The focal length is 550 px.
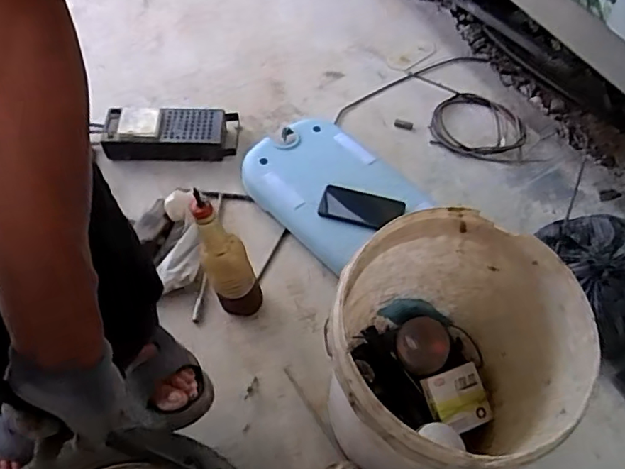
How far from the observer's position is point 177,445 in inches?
31.00

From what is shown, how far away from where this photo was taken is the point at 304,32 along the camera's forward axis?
1.525m

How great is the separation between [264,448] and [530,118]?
1.018m

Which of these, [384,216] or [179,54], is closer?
[384,216]

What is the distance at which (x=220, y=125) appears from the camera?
1.213 metres

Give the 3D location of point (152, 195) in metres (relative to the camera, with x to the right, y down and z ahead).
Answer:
(-0.326, -0.078, 1.127)

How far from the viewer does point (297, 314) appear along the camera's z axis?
3.312ft

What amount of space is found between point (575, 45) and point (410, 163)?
0.402 metres

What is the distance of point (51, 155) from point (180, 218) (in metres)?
0.741

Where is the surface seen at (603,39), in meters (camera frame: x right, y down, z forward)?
(0.548, -0.367, 1.032)

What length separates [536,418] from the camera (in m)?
0.707

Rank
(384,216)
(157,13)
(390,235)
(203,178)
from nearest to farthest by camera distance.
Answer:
1. (390,235)
2. (384,216)
3. (203,178)
4. (157,13)

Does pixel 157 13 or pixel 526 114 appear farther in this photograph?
pixel 157 13

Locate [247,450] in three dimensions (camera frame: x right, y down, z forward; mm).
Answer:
(-103, 346, 867)

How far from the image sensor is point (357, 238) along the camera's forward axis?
1023 millimetres

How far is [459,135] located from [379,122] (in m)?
0.193

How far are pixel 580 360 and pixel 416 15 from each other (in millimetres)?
1208

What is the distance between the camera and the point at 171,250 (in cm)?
103.6

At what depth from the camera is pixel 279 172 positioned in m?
1.130

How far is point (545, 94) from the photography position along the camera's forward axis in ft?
4.562

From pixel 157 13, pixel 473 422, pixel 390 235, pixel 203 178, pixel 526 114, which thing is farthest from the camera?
pixel 157 13

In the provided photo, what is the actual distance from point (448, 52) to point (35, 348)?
134.1cm

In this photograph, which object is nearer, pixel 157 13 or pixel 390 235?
pixel 390 235
